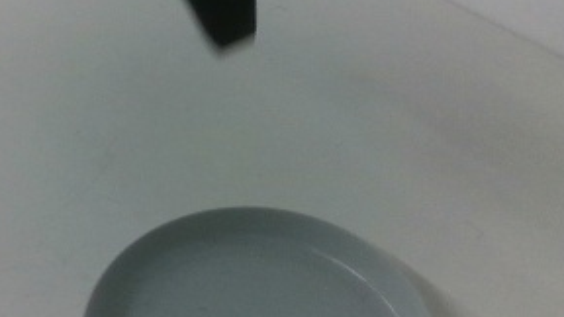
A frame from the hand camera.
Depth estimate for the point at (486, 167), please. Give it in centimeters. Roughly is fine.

60

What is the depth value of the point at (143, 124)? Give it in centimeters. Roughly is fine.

60

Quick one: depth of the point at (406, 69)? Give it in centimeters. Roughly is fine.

68

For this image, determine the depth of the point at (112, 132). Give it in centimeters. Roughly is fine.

59

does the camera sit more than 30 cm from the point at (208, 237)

Yes.

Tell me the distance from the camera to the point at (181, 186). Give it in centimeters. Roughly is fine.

56

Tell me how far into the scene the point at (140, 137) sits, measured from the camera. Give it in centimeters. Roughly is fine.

59

